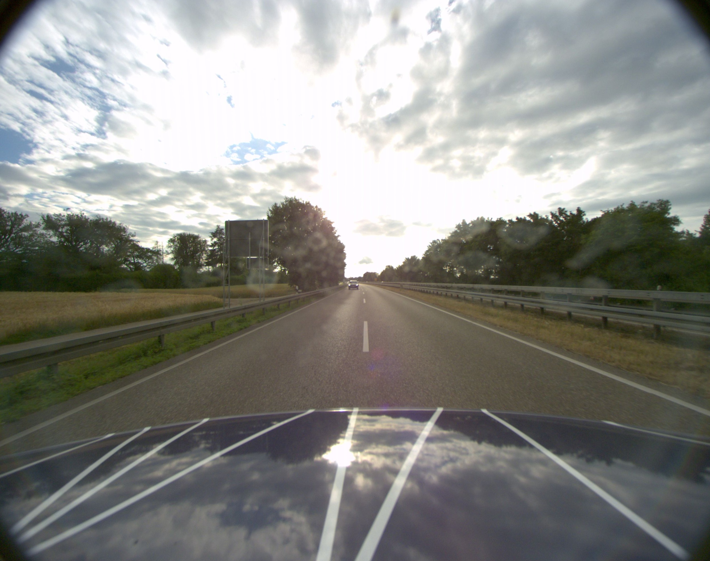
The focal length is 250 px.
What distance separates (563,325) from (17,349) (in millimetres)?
19921

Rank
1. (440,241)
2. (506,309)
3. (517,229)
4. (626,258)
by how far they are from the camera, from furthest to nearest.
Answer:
(440,241) → (517,229) → (626,258) → (506,309)

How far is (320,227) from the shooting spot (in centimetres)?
3070

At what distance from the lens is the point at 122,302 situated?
19303 mm

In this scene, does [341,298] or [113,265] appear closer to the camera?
[341,298]

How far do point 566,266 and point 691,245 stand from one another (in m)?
9.82

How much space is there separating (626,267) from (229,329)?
27.5 meters

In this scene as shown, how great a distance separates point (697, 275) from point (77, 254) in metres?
59.1

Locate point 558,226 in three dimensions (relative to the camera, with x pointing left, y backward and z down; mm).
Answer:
(-20430, -25170, -5716)

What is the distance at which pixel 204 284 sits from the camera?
54.0 meters

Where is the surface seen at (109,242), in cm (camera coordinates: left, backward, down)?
(3688, -3729, -604)

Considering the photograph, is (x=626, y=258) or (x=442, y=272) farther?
(x=442, y=272)

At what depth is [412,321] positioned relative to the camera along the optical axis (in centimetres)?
961

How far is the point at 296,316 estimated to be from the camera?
38.8 ft

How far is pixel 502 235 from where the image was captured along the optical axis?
33635 mm

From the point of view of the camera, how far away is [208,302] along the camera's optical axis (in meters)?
22.5

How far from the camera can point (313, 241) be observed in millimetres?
30740

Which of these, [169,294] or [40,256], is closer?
[169,294]

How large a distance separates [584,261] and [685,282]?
22.8 feet

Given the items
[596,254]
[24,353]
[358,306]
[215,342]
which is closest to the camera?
[215,342]

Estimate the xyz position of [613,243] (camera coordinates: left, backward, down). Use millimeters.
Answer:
(-19906, -19273, -3064)

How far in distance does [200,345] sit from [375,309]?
28.7 ft

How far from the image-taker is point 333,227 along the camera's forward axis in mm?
34110
